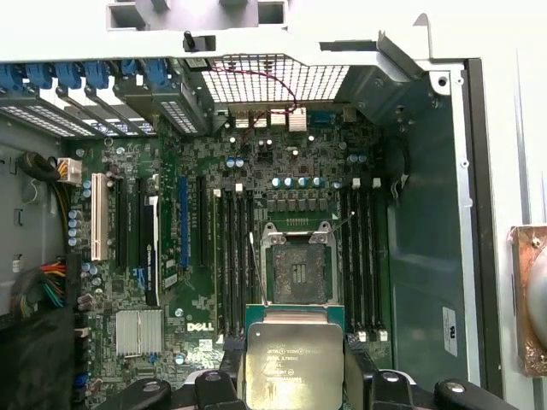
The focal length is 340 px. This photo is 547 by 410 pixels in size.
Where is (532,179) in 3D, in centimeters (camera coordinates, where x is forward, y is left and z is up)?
(37.0, -28.8, 3.2)

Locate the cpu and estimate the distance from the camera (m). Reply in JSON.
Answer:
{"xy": [292, 358], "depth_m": 0.146}

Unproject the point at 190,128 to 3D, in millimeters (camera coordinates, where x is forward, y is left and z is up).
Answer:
(322, 77, 76)

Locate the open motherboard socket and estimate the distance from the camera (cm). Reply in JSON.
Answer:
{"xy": [297, 271], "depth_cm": 33.9}

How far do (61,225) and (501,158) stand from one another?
1.544 ft

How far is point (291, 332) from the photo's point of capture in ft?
0.482

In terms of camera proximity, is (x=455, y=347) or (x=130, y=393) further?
(x=455, y=347)

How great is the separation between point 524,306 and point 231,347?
356 millimetres

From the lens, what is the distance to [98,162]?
1.132ft

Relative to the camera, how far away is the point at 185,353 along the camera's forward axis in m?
0.335

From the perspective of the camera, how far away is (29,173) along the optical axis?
284 mm

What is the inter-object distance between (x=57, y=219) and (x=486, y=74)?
0.374 metres

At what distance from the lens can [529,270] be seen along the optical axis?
0.353 meters

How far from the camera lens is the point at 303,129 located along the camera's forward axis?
0.319 metres

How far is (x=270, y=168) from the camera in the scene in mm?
346

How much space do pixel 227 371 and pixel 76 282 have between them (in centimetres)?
27.0

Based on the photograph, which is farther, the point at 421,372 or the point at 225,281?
the point at 225,281

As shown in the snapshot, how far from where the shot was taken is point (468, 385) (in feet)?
0.331

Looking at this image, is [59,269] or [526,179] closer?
[59,269]
